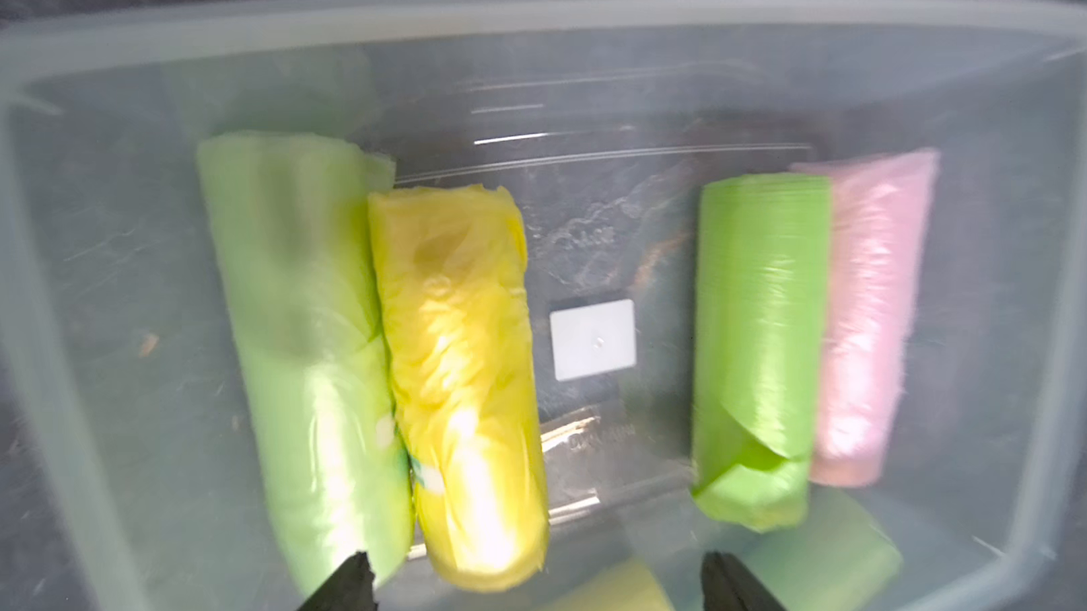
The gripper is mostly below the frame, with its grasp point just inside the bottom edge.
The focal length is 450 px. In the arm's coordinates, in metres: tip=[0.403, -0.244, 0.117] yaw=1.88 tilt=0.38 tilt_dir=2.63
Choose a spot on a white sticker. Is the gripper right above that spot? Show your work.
White sticker: at (591, 340)
Going straight down, the gripper lands at: (482, 452)
Offset right in the image ~ 0.059 m
Offset up in the image ~ 0.021 m
Image right, in the arm's axes = (cos(yaw), sin(yaw)) = (cos(1.88), sin(1.88)) = (-0.304, 0.953)
Image up, in the arm's axes = (-sin(yaw), cos(yaw)) = (-0.953, -0.304)
Move = offset right * image right + offset up * image up = 0.059 * (-0.304, 0.953) + 0.021 * (-0.953, -0.304) = (-0.038, 0.050) m
Target = tip + move = (0.403, -0.244) + (-0.038, 0.050) = (0.365, -0.194) m
Length of the move = sqrt((-0.038)**2 + 0.050**2) = 0.063 m
Lined up (within 0.02 m)? 0.063 >= 0.02, so no
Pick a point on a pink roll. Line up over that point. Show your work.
Pink roll: at (872, 308)
Going straight down, the gripper lands at: (482, 452)
Offset right in the image ~ 0.169 m
Offset up in the image ~ 0.036 m
Image right, in the arm's axes = (cos(yaw), sin(yaw)) = (cos(1.88), sin(1.88)) = (-0.304, 0.953)
Image up, in the arm's axes = (-sin(yaw), cos(yaw)) = (-0.953, -0.304)
Move = offset right * image right + offset up * image up = 0.169 * (-0.304, 0.953) + 0.036 * (-0.953, -0.304) = (-0.086, 0.150) m
Target = tip + move = (0.403, -0.244) + (-0.086, 0.150) = (0.317, -0.094) m
Length of the move = sqrt((-0.086)**2 + 0.150**2) = 0.173 m
Lined up already (within 0.02 m)? 0.173 >= 0.02, so no
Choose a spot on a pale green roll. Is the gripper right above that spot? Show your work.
Pale green roll: at (299, 328)
Going straight down, the gripper lands at: (482, 452)
Offset right in the image ~ -0.051 m
Offset up in the image ~ 0.043 m
Image right, in the arm's axes = (cos(yaw), sin(yaw)) = (cos(1.88), sin(1.88)) = (-0.304, 0.953)
Image up, in the arm's axes = (-sin(yaw), cos(yaw)) = (-0.953, -0.304)
Move = offset right * image right + offset up * image up = -0.051 * (-0.304, 0.953) + 0.043 * (-0.953, -0.304) = (-0.025, -0.062) m
Target = tip + move = (0.403, -0.244) + (-0.025, -0.062) = (0.378, -0.306) m
Length of the move = sqrt((-0.025)**2 + (-0.062)**2) = 0.067 m
Lined up (within 0.02 m)? 0.067 >= 0.02, so no
